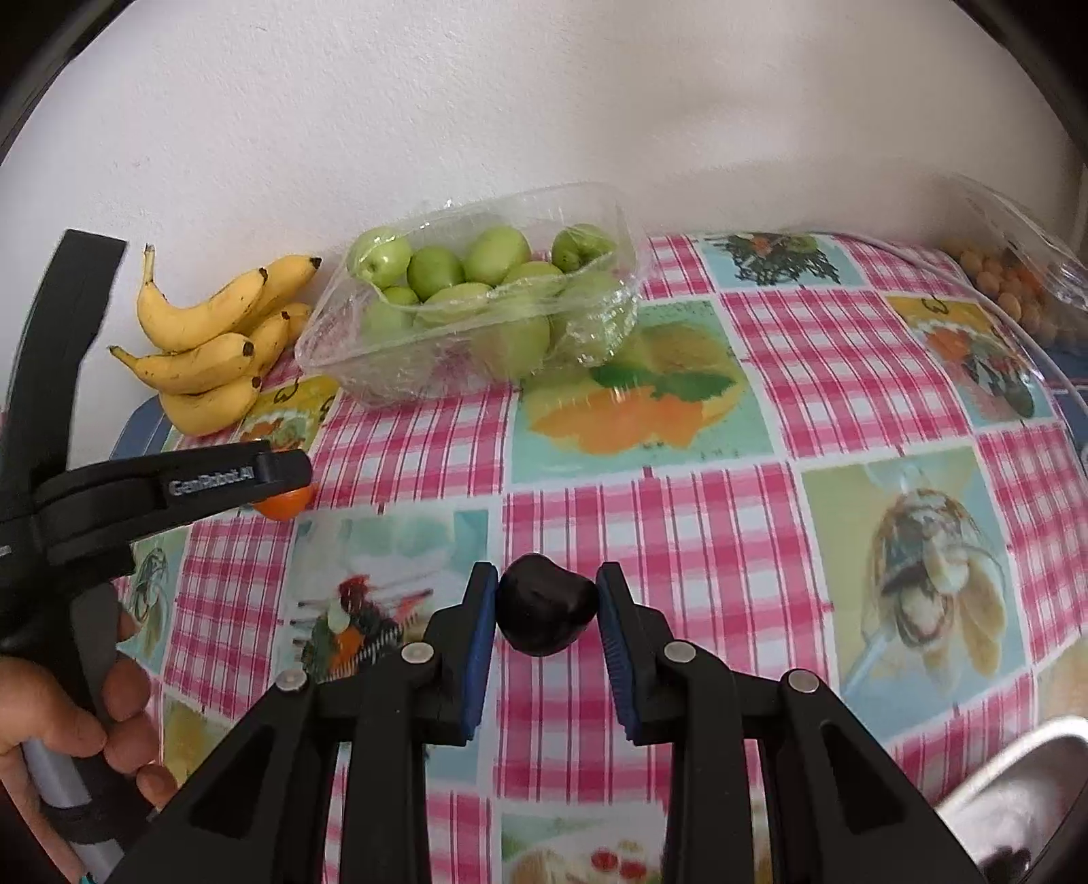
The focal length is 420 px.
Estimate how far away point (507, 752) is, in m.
0.124
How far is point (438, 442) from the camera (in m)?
0.204
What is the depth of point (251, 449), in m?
0.109
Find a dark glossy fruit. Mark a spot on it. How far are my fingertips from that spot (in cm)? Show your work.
Where the fingertips would meet: at (545, 582), depth ≈ 12.9 cm
Dark glossy fruit: at (548, 604), depth ≈ 11.0 cm
Ahead = object depth − fingertip depth = 11.0 − 12.9 = -1.9 cm
Right of the fingertips ≈ 0.1 cm
Down from the fingertips ≈ 0.1 cm
Straight-line distance = √(ahead² + right² + down²) = √((-1.9)² + 0.1² + 0.1²) = 1.9 cm
